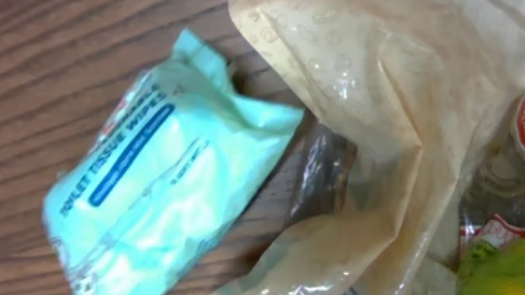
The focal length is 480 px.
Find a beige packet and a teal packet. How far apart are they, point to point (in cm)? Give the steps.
Beige packet: at (404, 47), depth ≈ 13.9 cm
Teal packet: at (143, 208), depth ≈ 17.4 cm
Gap in the image plane ≈ 9.9 cm
Depth gap = 17.4 - 13.9 = 3.5 cm
Total distance = √(gap in the image plane² + depth gap²) = √(9.9² + 3.5²) = 10.5 cm
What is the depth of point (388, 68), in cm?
14.4
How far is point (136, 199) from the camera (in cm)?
17.3
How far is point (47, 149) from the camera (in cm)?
22.2
